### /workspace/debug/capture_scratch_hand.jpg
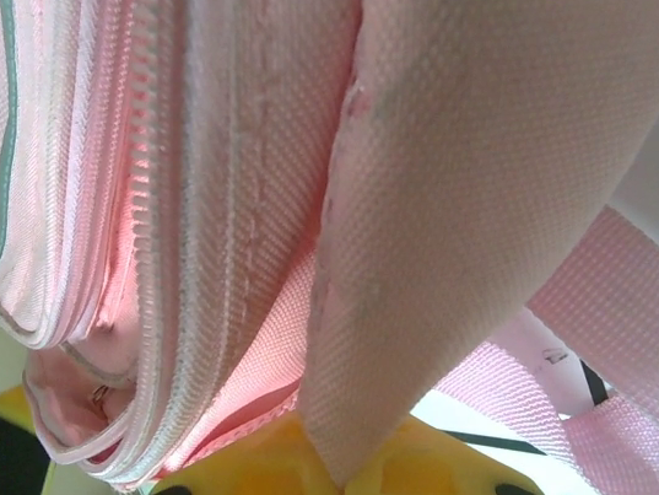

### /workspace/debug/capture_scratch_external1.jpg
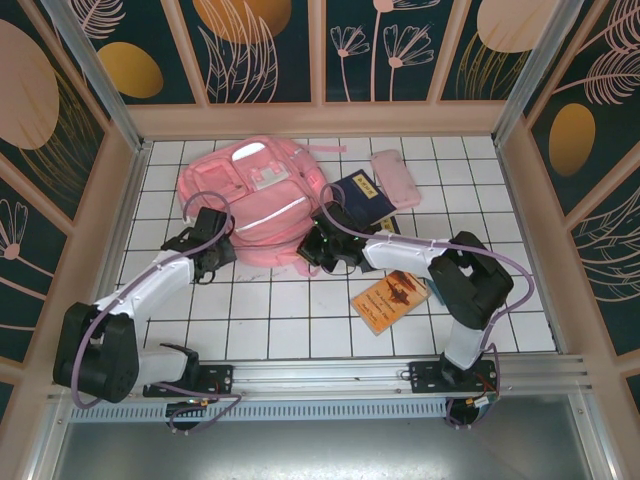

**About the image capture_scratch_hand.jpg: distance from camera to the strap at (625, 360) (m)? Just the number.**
0.092

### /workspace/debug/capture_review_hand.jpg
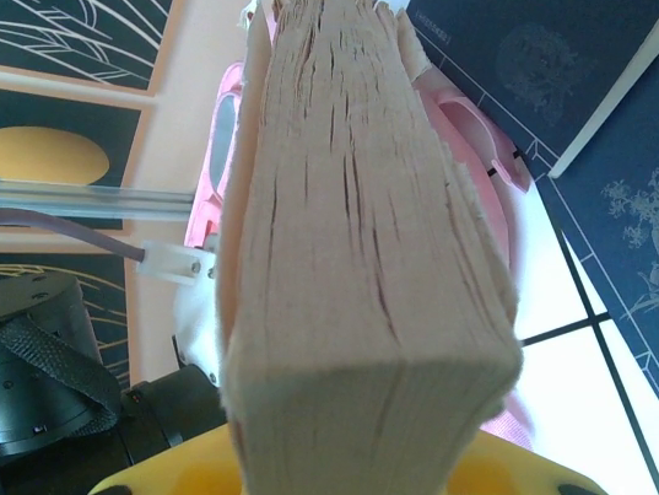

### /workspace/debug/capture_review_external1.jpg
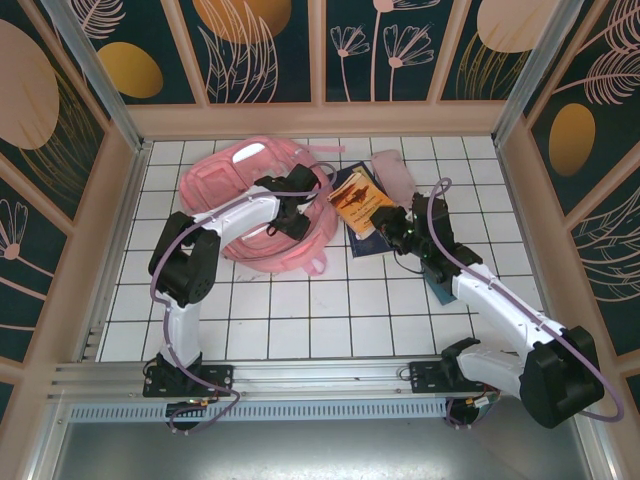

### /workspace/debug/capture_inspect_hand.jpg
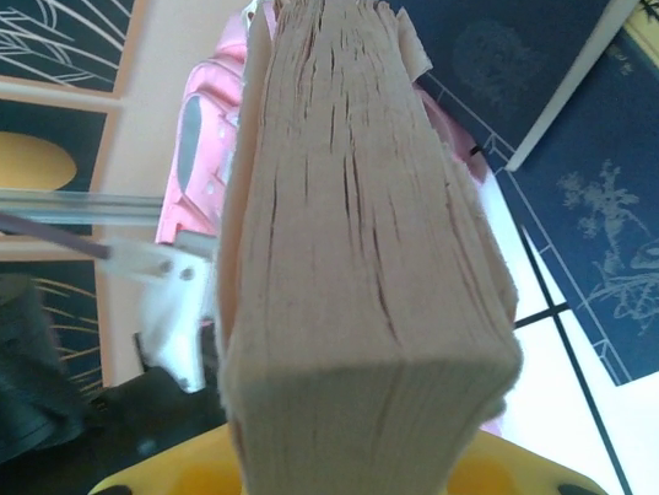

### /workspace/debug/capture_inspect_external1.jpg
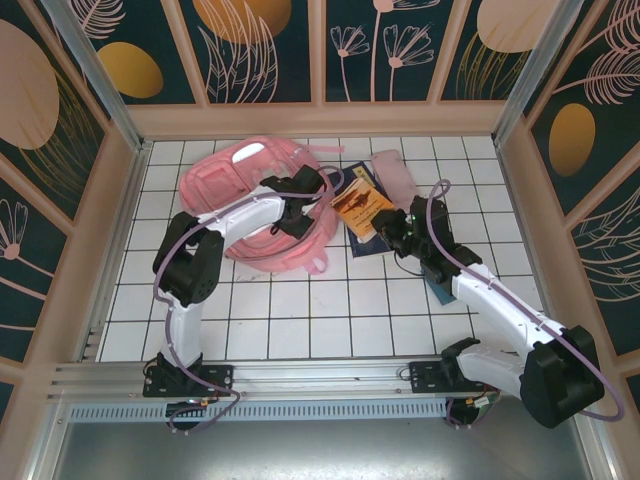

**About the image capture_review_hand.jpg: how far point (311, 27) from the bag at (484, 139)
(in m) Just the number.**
0.217

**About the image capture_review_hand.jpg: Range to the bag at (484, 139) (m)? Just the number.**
0.284

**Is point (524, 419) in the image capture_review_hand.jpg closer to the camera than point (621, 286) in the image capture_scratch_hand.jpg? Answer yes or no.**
No.

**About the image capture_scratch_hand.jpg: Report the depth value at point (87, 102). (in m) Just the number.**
0.114

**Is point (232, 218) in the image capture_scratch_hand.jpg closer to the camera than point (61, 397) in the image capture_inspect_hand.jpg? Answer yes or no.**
Yes.

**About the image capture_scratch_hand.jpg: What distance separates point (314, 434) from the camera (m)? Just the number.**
0.075

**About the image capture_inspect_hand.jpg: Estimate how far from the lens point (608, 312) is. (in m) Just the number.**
0.210

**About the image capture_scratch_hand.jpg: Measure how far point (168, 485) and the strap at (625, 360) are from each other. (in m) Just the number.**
0.084

